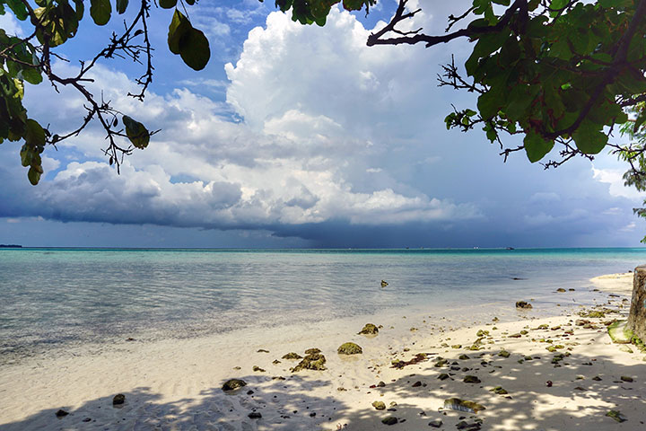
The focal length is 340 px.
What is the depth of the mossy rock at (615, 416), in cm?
382.6
